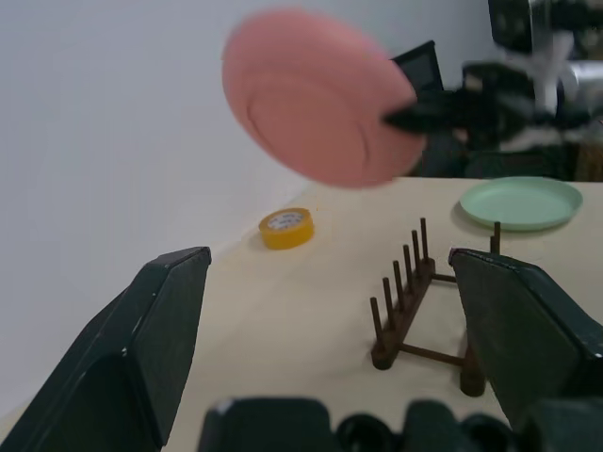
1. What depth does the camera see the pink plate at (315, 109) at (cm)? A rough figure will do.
28cm.
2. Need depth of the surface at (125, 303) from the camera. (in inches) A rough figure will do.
3in.
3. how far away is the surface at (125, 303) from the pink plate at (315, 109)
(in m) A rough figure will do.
0.24m.
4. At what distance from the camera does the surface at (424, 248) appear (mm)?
514mm.
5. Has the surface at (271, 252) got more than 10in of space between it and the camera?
Yes.
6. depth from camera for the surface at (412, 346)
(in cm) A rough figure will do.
41cm.
